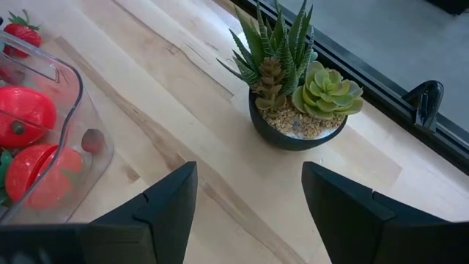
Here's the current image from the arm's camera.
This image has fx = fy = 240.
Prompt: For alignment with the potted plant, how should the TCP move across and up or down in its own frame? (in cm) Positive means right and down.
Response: 5.4, -0.6

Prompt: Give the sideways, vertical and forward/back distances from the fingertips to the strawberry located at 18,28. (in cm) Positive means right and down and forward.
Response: -26.2, -7.1, 20.4

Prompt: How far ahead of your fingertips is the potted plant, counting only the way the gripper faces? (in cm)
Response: 12.3

